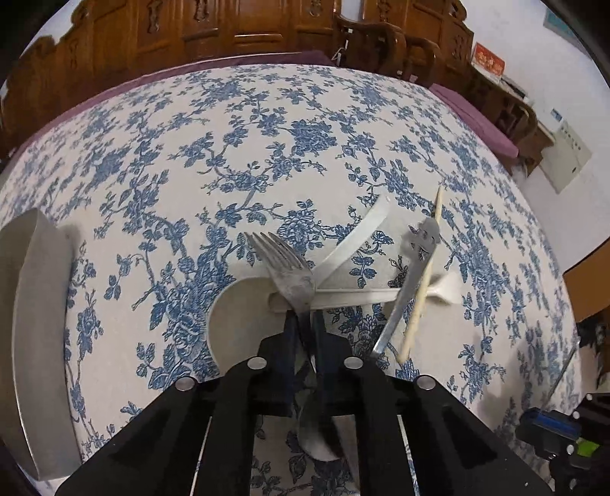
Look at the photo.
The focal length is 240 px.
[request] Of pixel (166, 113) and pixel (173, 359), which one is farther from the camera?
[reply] Pixel (166, 113).
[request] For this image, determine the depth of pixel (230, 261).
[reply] 146 mm.
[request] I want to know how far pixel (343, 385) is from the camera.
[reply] 71 mm.
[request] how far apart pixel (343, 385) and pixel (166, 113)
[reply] 346 mm.
